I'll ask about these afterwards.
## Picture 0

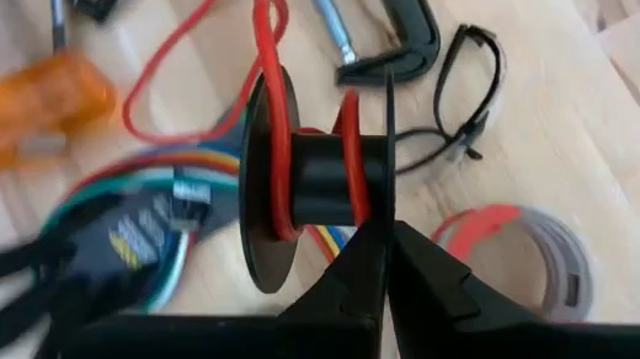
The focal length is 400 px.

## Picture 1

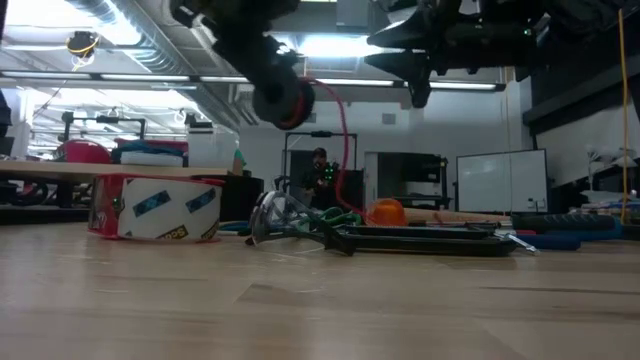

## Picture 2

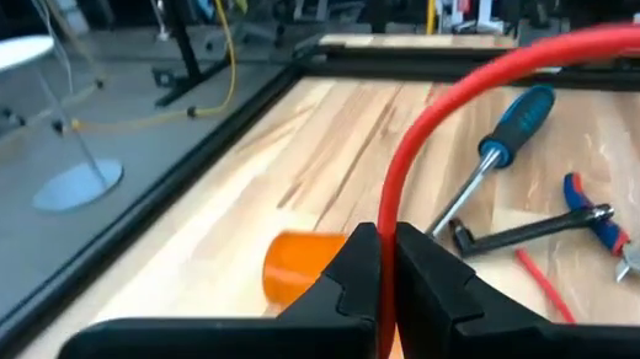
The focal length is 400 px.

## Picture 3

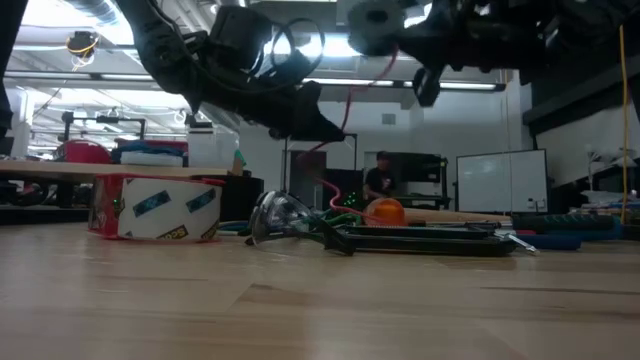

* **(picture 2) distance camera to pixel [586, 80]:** 0.43 meters.
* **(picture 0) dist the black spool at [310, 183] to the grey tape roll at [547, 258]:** 0.21 meters.
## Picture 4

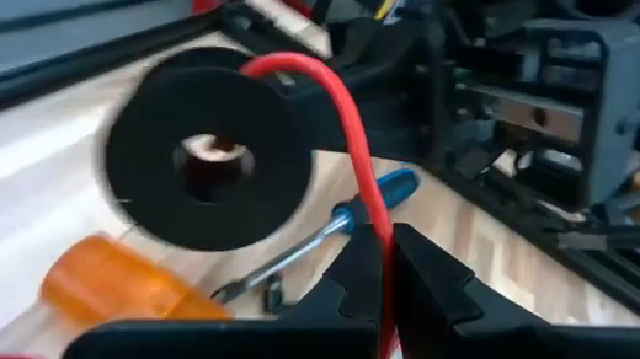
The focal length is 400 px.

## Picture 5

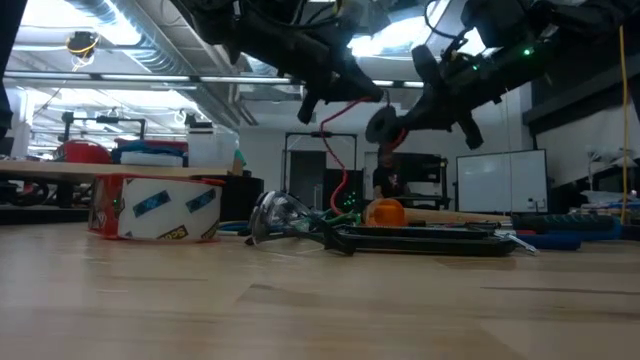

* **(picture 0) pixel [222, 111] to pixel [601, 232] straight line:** 0.28 meters.
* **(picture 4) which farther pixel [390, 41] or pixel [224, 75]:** Pixel [390, 41].
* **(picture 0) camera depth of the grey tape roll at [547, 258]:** 0.25 meters.
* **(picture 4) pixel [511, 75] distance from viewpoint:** 0.14 meters.
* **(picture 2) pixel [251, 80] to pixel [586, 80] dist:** 2.49 meters.
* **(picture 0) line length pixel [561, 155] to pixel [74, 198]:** 0.34 meters.
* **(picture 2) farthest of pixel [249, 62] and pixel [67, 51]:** Pixel [67, 51].
